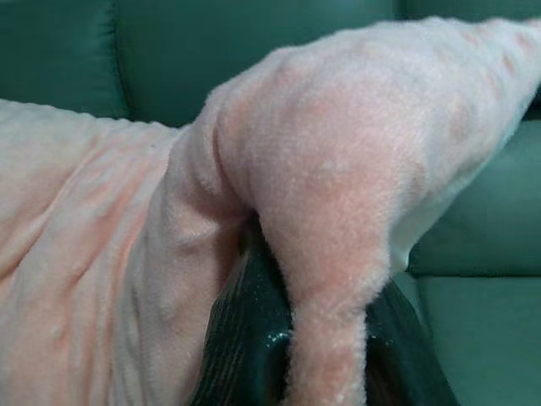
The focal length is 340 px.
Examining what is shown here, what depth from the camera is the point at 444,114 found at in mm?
78

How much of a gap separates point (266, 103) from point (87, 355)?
11.1 centimetres

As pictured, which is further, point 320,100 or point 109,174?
point 109,174

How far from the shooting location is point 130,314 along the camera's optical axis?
0.12 m

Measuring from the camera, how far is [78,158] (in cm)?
16.7

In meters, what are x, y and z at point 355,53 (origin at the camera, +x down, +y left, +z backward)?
(-0.034, -0.020, -0.080)

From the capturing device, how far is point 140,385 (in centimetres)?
10.9

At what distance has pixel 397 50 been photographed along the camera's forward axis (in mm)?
85

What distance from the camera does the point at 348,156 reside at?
6.1 cm

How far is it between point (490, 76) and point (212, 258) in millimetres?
109

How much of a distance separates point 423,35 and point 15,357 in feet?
0.59

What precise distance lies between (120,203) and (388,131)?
0.12 meters

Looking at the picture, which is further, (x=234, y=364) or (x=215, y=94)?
(x=215, y=94)

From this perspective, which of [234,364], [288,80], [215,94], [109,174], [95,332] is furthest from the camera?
[109,174]

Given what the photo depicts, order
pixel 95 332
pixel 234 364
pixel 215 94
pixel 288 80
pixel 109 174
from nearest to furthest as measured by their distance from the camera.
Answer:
1. pixel 234 364
2. pixel 288 80
3. pixel 215 94
4. pixel 95 332
5. pixel 109 174

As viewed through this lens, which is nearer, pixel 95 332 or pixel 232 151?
pixel 232 151

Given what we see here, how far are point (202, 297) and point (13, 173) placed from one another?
4.50 inches

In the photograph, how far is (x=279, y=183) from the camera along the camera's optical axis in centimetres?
6.6

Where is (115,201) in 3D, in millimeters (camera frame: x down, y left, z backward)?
(0, 65, -147)

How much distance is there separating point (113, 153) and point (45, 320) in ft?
0.25

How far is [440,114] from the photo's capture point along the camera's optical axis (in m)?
0.08

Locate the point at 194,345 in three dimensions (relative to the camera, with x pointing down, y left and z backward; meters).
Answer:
(0.043, 0.022, -0.102)

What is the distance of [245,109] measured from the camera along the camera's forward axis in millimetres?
84
